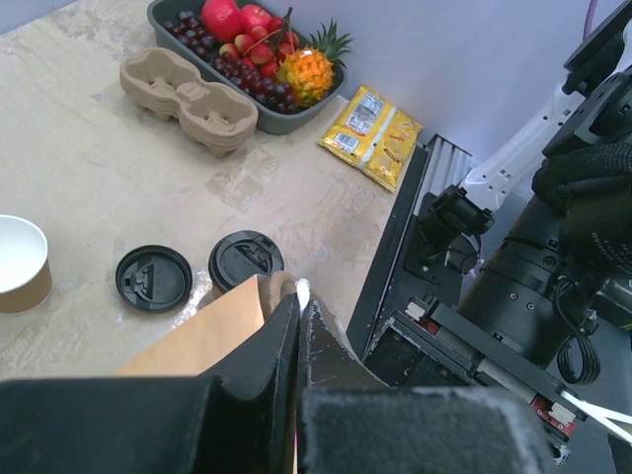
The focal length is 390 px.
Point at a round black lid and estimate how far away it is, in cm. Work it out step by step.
Pixel: (154, 276)
Endpoints: (154, 245), (154, 311)
Size in pixels = 311 - 245 = 66 px
Actual size ≈ 8.8 cm
Distance = focal length × actual size / size in pixels = 390 × 8.8 / 66 = 52.0 cm
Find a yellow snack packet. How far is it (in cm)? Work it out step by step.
Pixel: (371, 135)
Endpoints: (340, 113), (408, 158)
Size in pixels = √((408 - 340)² + (158 - 113)²) = 82 px
Actual size ≈ 16.4 cm
Distance = focal length × actual size / size in pixels = 390 × 16.4 / 82 = 78.0 cm
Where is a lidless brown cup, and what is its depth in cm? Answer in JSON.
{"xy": [25, 271], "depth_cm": 37.3}
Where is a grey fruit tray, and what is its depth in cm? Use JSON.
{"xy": [269, 116], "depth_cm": 65.2}
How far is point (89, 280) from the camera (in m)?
0.47
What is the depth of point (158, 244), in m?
0.53
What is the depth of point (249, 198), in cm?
62.0
